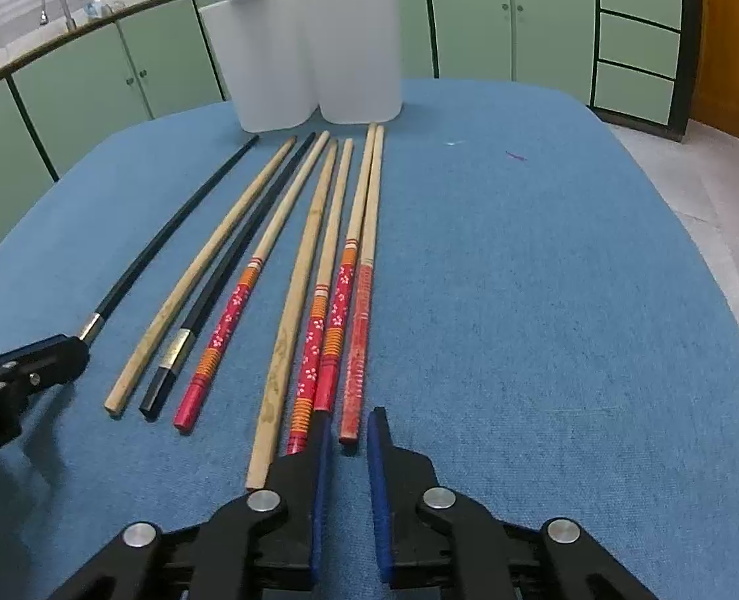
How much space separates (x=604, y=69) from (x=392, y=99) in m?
1.670

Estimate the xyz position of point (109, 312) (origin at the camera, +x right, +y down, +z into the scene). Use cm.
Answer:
(-13.7, 0.5, 18.3)

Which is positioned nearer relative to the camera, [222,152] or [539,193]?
[539,193]

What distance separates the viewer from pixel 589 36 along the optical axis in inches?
49.39

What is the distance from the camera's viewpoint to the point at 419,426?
0.408ft

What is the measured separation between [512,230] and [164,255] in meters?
0.189

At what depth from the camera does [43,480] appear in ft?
0.379

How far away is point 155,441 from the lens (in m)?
0.128

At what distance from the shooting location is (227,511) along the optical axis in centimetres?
6.8

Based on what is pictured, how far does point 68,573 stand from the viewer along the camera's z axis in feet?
0.289

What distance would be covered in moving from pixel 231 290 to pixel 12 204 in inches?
56.32

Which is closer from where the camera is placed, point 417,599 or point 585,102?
point 417,599

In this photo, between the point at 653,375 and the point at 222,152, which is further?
the point at 222,152

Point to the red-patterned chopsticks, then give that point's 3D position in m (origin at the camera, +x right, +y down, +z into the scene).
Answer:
[332, 330], at (-0.014, 0.012, 0.152)

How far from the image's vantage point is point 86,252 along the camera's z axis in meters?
0.233

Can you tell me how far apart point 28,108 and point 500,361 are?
1585 millimetres

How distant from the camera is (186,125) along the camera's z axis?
1.267 feet

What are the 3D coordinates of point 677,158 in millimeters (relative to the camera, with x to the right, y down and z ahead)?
(1293, -602, 1259)
